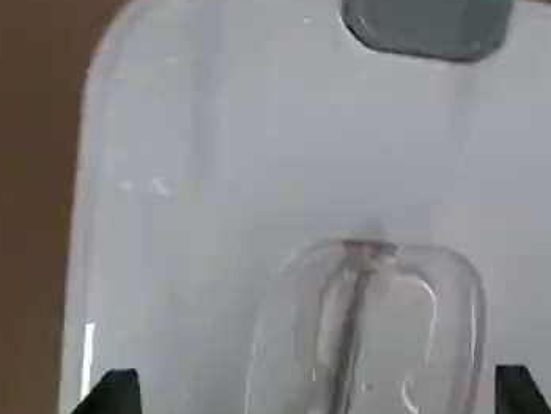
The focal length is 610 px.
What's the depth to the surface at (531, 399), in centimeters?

11.9 cm

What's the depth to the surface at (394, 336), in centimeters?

26.0 cm

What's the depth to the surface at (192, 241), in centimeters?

24.2 cm

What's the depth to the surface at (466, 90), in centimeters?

23.2 cm

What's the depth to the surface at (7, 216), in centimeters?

38.0 cm

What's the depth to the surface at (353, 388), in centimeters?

26.5 cm

